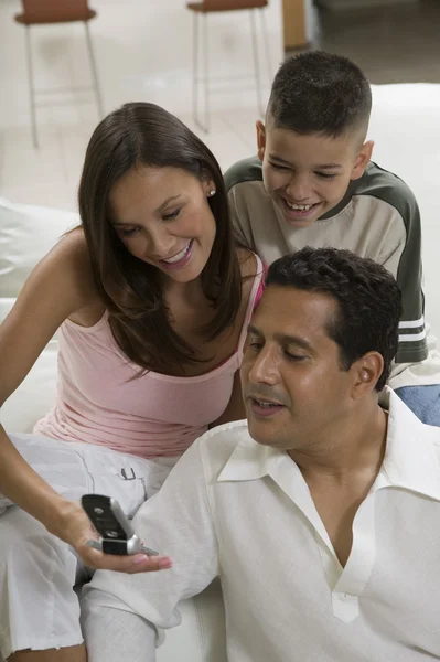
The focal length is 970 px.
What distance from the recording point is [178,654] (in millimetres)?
1604

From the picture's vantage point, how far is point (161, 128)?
5.42ft

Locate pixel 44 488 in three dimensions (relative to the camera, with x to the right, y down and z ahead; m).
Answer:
(-0.28, 0.25, 1.56)

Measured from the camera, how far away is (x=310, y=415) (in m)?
1.46

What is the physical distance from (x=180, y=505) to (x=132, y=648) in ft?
0.77

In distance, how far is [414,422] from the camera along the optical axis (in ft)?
5.20

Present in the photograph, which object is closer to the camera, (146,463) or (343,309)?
(343,309)

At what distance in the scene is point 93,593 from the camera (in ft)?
5.15

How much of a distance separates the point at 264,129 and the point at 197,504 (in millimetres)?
818

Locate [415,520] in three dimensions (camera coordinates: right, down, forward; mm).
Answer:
(300, 290, 1481)

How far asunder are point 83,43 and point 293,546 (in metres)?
5.16

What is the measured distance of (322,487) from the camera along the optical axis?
61.0 inches

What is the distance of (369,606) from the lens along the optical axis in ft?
4.85

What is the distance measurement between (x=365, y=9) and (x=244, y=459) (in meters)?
7.53

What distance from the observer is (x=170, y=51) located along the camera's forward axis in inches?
243

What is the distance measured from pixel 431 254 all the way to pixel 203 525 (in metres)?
1.24

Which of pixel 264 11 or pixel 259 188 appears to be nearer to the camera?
pixel 259 188

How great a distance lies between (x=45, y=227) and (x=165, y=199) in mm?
1142

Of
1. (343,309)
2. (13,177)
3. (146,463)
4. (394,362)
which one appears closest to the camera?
(343,309)

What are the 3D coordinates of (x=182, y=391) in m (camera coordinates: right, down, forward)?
(-0.07, 0.12, 1.87)

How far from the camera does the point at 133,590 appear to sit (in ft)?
5.08

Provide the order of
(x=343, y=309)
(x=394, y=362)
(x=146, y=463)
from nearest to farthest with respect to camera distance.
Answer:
(x=343, y=309) < (x=146, y=463) < (x=394, y=362)
